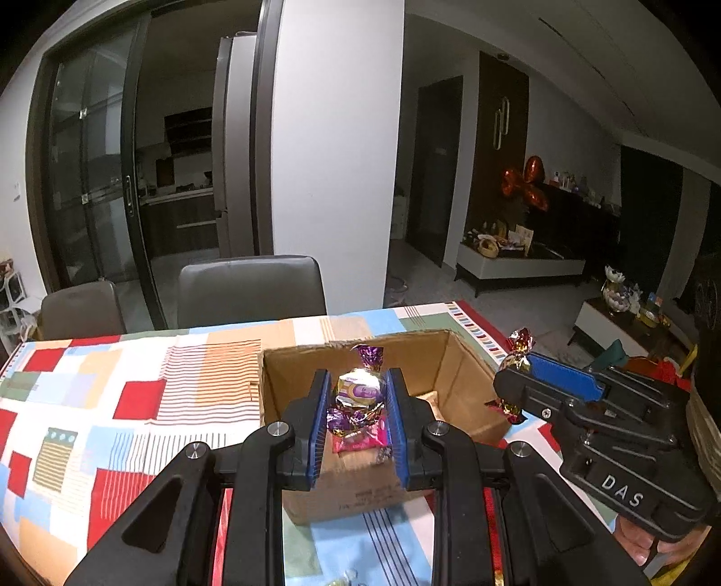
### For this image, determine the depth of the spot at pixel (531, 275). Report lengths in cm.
Roughly 241.5 centimeters.

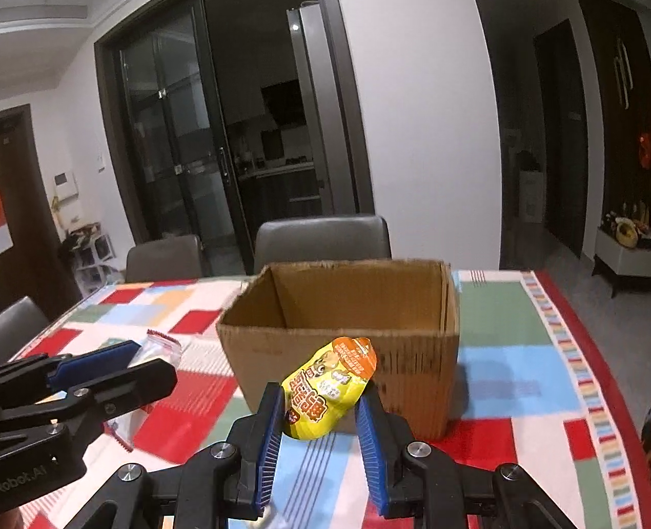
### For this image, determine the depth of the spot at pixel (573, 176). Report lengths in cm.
Roughly 213.9 centimeters.

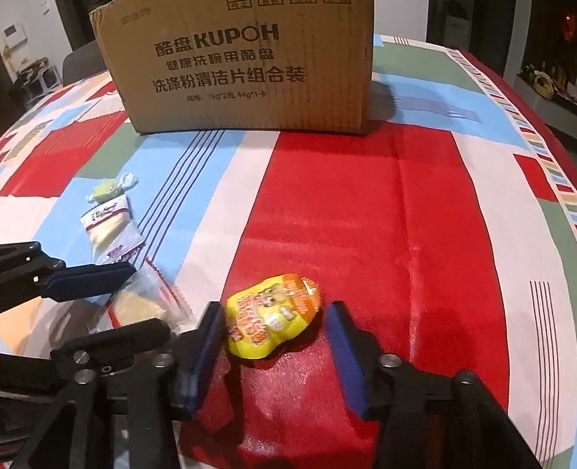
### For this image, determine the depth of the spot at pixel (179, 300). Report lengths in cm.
Roughly 13.8 centimeters.

